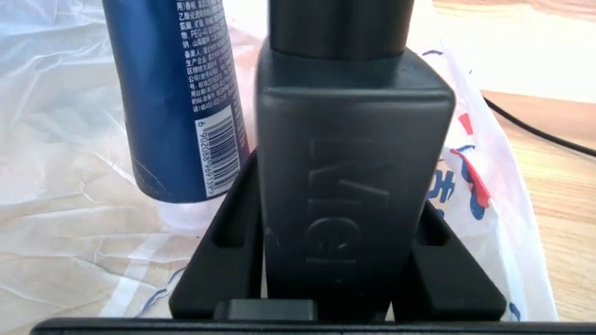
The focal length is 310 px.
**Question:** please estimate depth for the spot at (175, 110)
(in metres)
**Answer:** 0.113

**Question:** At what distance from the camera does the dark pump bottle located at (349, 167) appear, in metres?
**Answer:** 0.060

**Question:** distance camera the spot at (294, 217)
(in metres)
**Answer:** 0.066

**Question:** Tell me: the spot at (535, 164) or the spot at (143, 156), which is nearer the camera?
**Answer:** spot at (143, 156)

